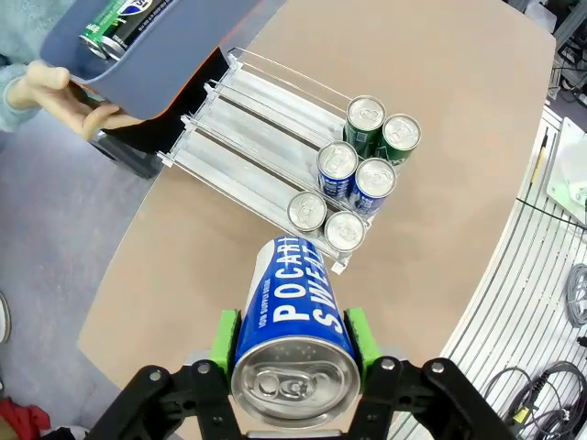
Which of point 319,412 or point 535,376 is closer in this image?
point 319,412

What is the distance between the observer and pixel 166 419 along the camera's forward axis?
93mm

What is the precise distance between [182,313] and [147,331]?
8.7 centimetres

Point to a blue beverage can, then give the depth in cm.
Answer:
[293,321], 11.7 cm

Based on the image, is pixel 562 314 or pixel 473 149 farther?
pixel 562 314

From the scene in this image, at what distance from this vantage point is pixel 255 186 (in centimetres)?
55.4

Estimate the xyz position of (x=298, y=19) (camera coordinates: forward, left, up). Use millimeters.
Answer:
(598, -6, 421)

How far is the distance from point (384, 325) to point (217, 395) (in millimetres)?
468

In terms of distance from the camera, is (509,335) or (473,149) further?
(509,335)

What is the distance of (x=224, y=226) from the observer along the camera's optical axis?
21.91 inches

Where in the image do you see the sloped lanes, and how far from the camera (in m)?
(252,120), 0.571 m

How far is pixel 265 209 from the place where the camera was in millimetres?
547

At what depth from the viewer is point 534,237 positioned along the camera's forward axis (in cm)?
62.2

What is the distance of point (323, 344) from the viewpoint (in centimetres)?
10.7

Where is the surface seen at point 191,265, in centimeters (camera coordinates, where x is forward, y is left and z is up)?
(55.4, 18.2, -7.6)

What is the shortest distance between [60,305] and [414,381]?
2015 millimetres

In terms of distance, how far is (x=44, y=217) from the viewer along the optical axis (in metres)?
1.591

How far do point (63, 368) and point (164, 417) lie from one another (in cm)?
204.2

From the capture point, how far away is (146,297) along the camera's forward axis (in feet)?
1.822
